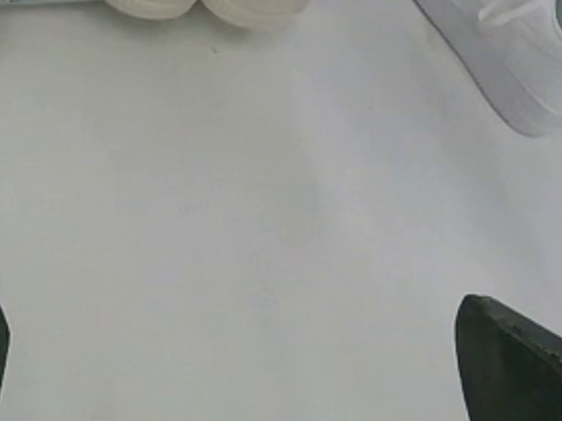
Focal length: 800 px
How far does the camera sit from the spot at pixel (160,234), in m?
0.494 metres
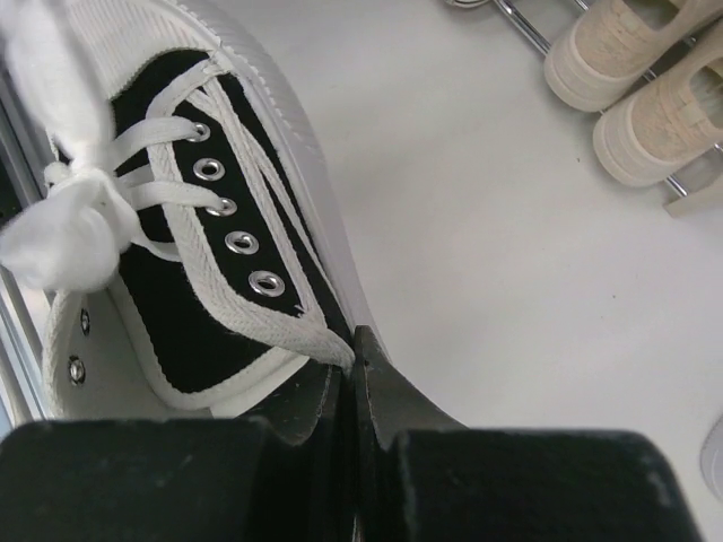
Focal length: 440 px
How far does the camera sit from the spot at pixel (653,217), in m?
0.431 metres
